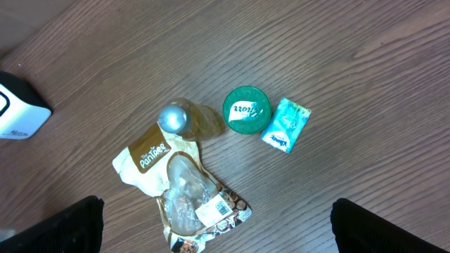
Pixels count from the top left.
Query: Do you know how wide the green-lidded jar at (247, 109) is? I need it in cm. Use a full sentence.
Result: The estimated width of the green-lidded jar at (247, 109) is 6.3 centimeters.
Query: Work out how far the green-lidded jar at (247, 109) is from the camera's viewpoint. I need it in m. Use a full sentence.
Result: The green-lidded jar at (247, 109) is at a depth of 0.299 meters.
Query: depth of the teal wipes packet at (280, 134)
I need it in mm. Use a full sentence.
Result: Looking through the camera, the teal wipes packet at (280, 134) is about 352 millimeters away.
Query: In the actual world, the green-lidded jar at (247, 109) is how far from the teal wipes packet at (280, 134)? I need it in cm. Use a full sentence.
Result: The Euclidean distance from the green-lidded jar at (247, 109) to the teal wipes packet at (280, 134) measures 8.4 centimeters.
